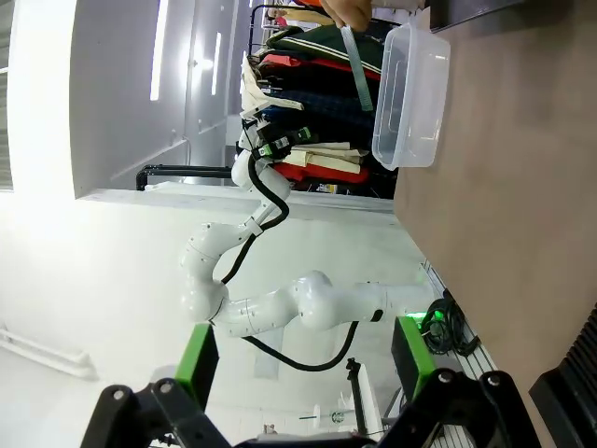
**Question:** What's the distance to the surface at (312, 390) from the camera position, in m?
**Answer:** About 2.52 metres

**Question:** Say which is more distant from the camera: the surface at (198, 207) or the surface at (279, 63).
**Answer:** The surface at (198, 207)

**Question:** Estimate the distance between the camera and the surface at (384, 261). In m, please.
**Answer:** About 2.08 metres

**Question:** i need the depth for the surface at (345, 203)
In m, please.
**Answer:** About 2.21 metres

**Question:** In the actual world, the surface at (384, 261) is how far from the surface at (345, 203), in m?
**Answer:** About 0.46 metres

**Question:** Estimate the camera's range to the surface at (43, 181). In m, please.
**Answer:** About 1.86 metres

